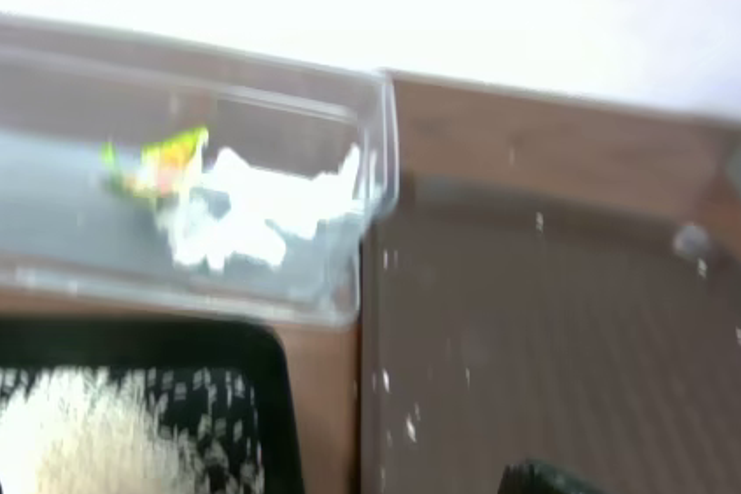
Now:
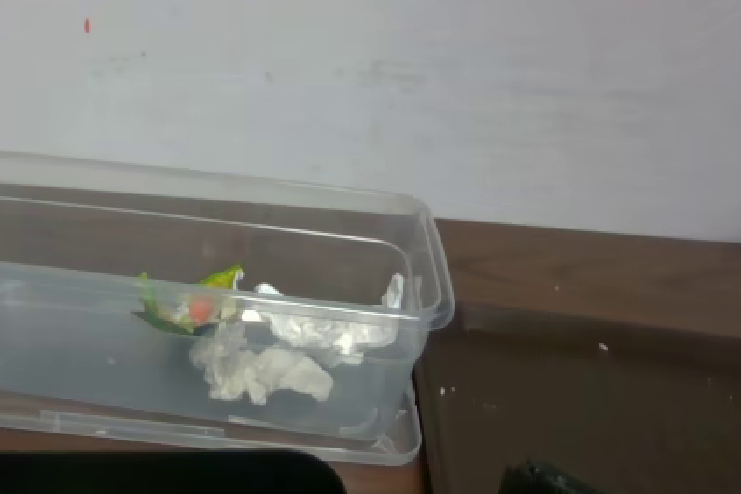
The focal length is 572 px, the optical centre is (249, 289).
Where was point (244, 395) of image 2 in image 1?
[204, 258]
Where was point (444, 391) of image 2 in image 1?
[387, 257]
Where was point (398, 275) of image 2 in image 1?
[356, 148]
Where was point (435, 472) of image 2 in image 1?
[367, 327]
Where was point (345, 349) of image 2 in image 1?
[300, 221]
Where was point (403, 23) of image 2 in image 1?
out of view
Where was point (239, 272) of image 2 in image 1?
[204, 134]
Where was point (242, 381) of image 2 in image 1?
[203, 245]
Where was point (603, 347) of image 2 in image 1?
[539, 220]
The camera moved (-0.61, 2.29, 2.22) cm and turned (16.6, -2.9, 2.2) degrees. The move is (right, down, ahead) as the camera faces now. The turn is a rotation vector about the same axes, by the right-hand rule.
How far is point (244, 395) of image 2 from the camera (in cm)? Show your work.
Same point in image 1: (204, 258)
Lens distortion: small
Corrected for the turn = (204, 258) rotated by (-16.6, 2.9, -2.2) degrees = (234, 427)
Parallax in y = 427 − 395 = 32 px
Pixels from centre = 427 − 289 = 138 px
Depth = (focal length × move down − pixels from centre × move ahead) ÷ parallax = (572 × 2.29 − 138 × 2.22) ÷ 32 = (1309.88 − 306.36) ÷ 32 = 1003.52 ÷ 32 = 31.4 cm
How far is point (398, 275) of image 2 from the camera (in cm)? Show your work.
Same point in image 1: (356, 148)
Lens distortion: small
Corrected for the turn = (356, 148) rotated by (-16.6, 2.9, -2.2) degrees = (381, 311)
Parallax in y = 311 − 275 = 36 px
Pixels from centre = 311 − 289 = 22 px
Depth = (focal length × move down − pixels from centre × move ahead) ÷ parallax = (572 × 2.29 − 22 × 2.22) ÷ 36 = (1309.88 − 48.84) ÷ 36 = 1261.04 ÷ 36 = 35.0 cm
